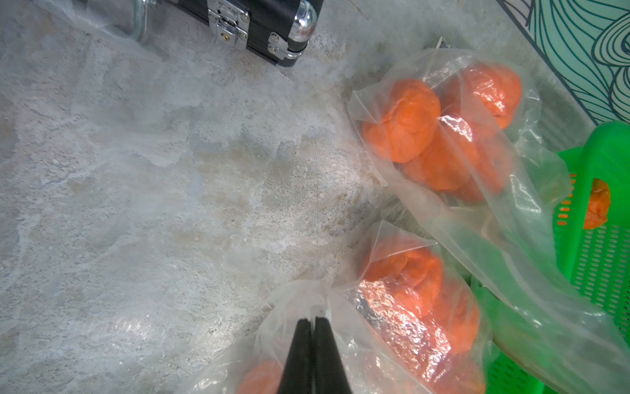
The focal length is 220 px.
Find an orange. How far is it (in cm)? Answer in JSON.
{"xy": [397, 138], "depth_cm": 18.5}
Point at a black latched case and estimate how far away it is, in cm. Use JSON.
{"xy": [267, 26], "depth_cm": 14.5}
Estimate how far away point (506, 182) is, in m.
0.199
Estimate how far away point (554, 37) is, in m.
0.347
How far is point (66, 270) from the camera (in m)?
0.155
